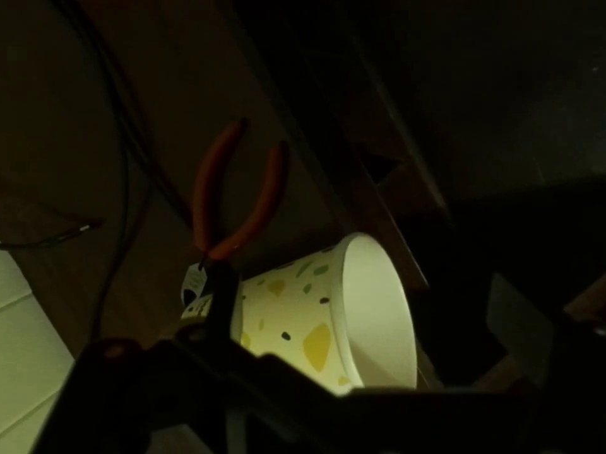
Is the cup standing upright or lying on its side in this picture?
Lying on its side
Is the cup @ (292, 309) more than 14 inches from where the picture was taken? Yes or no?
no
The spot at pixel (407, 280) and the spot at pixel (500, 169): which of them is farther from the lens? Answer in a sentence.
From the camera's viewpoint, the farther of the spot at pixel (407, 280) and the spot at pixel (500, 169) is the spot at pixel (500, 169).
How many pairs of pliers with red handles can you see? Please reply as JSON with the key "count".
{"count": 1}
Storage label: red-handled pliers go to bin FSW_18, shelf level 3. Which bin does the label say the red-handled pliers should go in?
FSW_18
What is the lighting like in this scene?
The scene is very dimly lit, with much of it in dark shadow.
Distance of the cup @ (292, 309) relative to the spot at pixel (563, 112) (inches)? Answer in a sentence.
As the crow flies, the spot at pixel (563, 112) to the cup @ (292, 309) is 14.0 inches.
Let me know the depth of the spot at pixel (448, 77). Use inches. Answer in a sentence.
The spot at pixel (448, 77) has a depth from the camera of 18.0 inches.
